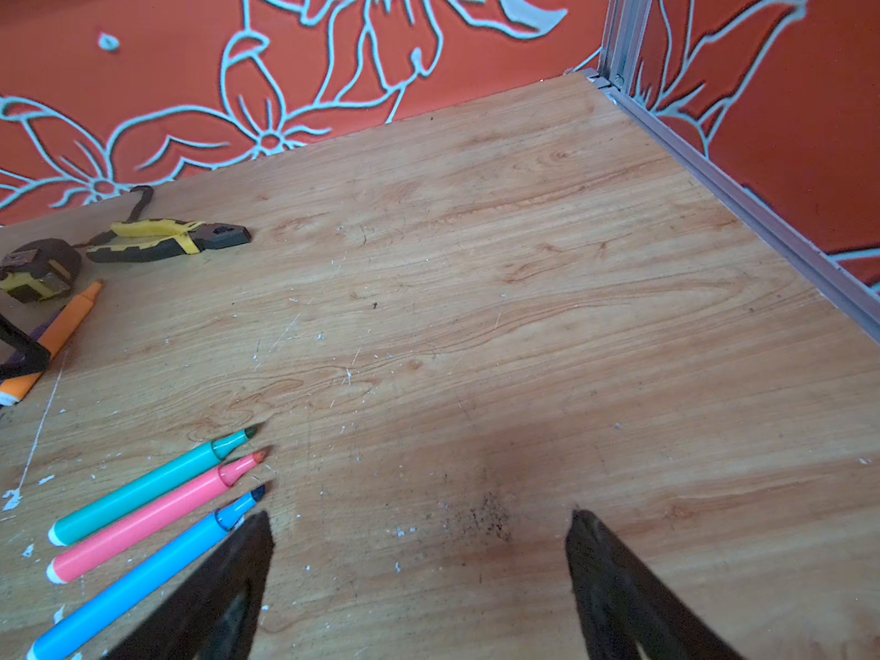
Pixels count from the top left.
Operator: To put the pink pen at pixel column 196, row 493 where the orange pen at pixel column 60, row 331 is, should it go right or left in the photo?
Robot: left
Operator: Is the green pen at pixel column 82, row 523 to the right of the parallel jaws?
Robot: no
Operator: Direction in the image for moving the pink pen at pixel column 196, row 493 to the orange pen at pixel column 60, row 331? Answer up or down.
Robot: up
Operator: In the frame, which way do you look from the green pen at pixel column 82, row 523 to find the orange pen at pixel column 60, row 331: down or up?
Robot: up
Operator: Would 6.4 centimeters of travel straight ahead put the fingertips short of the green pen at pixel column 82, row 523?
Robot: yes
Operator: Can you tell me whether moving the gripper 20 centimeters forward would bring its fingertips beyond the pink pen at pixel column 196, row 493?
Robot: yes
